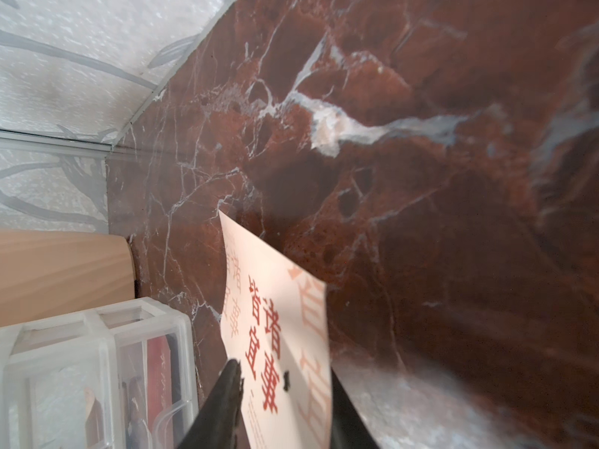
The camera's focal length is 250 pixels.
- estimated depth of the spot at pixel x=520, y=123: 7.8 cm
- estimated depth of the spot at pixel x=2, y=391: 15.1 cm
- estimated depth of the spot at pixel x=220, y=424: 6.4 cm
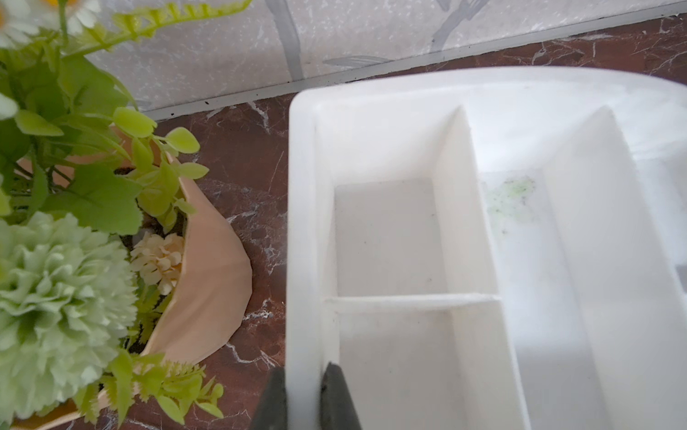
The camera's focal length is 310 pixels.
- estimated depth of the spot at pixel x=481, y=45: 45.1 cm
- estimated depth of the spot at pixel x=150, y=314: 18.2 cm
- estimated depth of the spot at pixel x=541, y=124: 14.5 cm
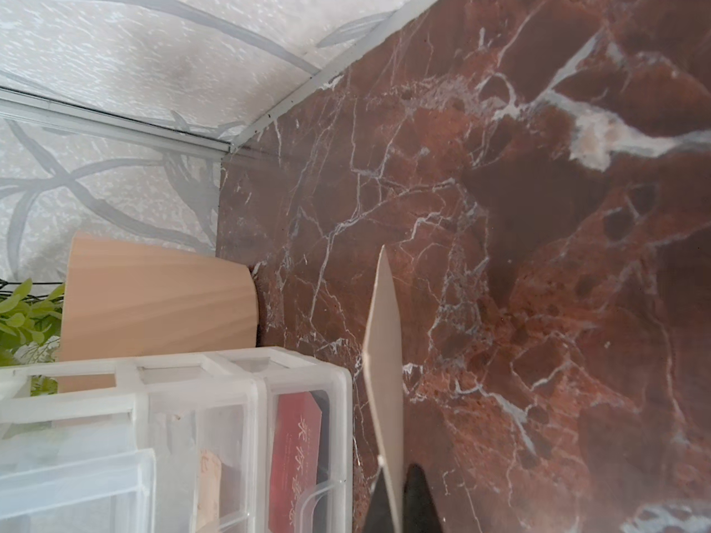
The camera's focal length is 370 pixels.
- estimated depth of the spot at pixel x=275, y=30: 36.3 cm
- estimated depth of the spot at pixel x=129, y=297: 40.3 cm
- estimated depth of the spot at pixel x=581, y=81: 14.8 cm
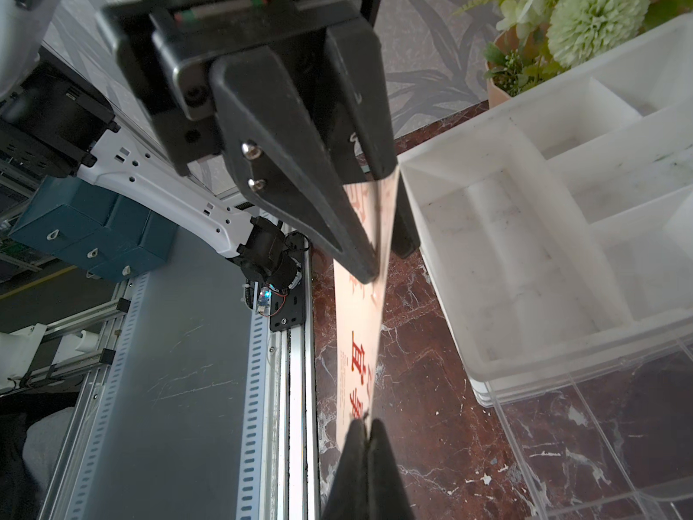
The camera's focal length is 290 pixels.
- estimated depth of the spot at pixel x=102, y=359: 69.5 cm
- estimated depth of the spot at pixel x=468, y=20: 53.1 cm
- estimated depth of the spot at pixel x=162, y=120: 11.0 cm
